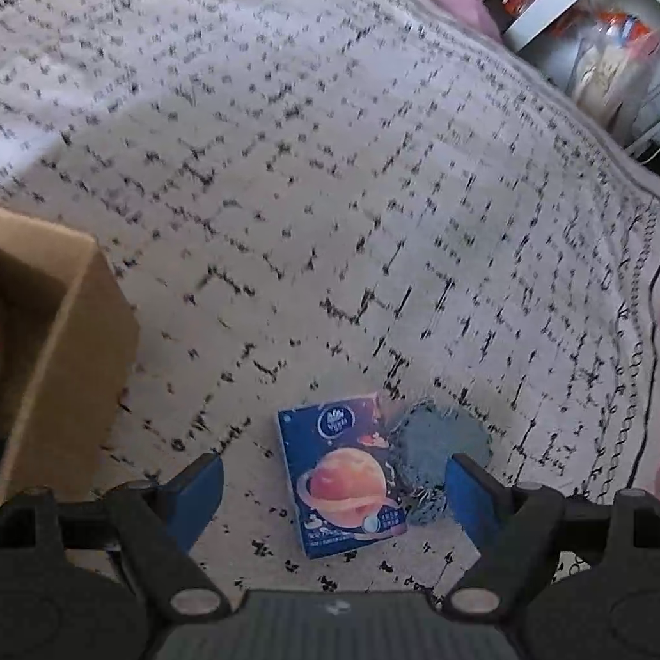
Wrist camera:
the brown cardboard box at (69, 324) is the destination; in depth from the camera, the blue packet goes closer
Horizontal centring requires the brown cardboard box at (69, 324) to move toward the right.
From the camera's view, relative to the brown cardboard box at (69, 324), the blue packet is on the right.
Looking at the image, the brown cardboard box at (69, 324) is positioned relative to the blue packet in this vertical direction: up.
